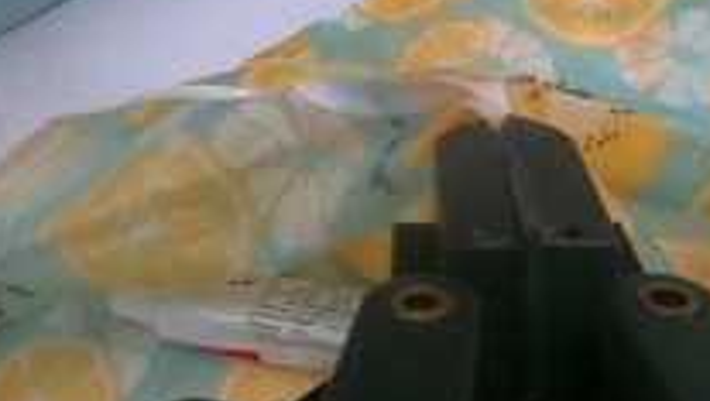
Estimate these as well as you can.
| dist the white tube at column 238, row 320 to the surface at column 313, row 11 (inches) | 5.4 |
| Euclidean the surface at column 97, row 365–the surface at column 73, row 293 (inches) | 0.9 |
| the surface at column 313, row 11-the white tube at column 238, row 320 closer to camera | white tube at column 238, row 320 |
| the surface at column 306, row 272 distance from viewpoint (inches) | 7.7 |
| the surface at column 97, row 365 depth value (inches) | 9.0 |
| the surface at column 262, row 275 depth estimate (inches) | 7.9 |
